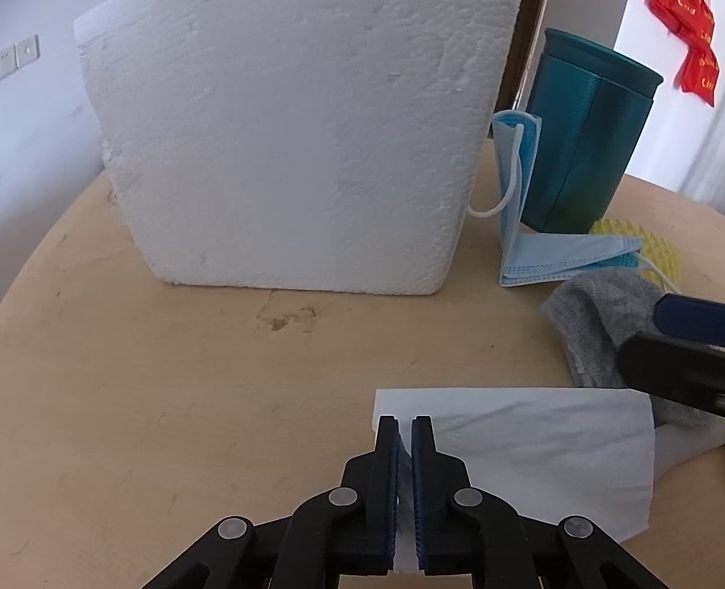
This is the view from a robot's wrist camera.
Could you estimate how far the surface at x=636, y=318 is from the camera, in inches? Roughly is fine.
5 in
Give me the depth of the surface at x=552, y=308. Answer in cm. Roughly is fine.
16 cm
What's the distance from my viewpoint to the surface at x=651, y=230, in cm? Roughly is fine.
27 cm
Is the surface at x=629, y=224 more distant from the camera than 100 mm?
Yep
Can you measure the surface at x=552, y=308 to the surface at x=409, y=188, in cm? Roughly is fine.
9 cm
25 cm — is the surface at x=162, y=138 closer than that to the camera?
Yep
